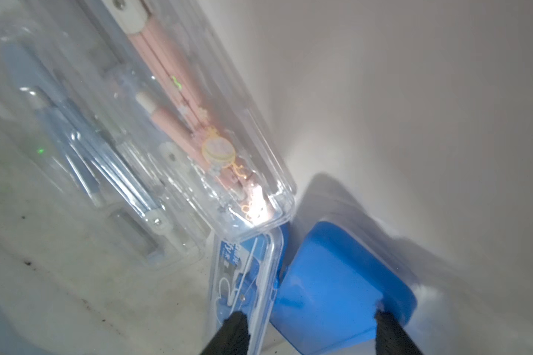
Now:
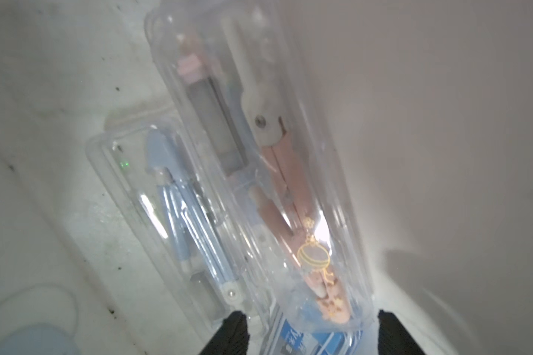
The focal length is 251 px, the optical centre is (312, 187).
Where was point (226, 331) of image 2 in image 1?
on the gripper
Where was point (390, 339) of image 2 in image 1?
on the gripper
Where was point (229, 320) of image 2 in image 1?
on the gripper
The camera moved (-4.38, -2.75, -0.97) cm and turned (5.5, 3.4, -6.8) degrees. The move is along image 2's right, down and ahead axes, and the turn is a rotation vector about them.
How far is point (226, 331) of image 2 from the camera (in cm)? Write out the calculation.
In image 1: it moves with the camera, so can't triangulate
Depth by eye ≈ 8.1 cm
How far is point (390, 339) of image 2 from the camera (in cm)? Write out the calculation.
In image 1: it moves with the camera, so can't triangulate
Depth by eye ≈ 8.2 cm
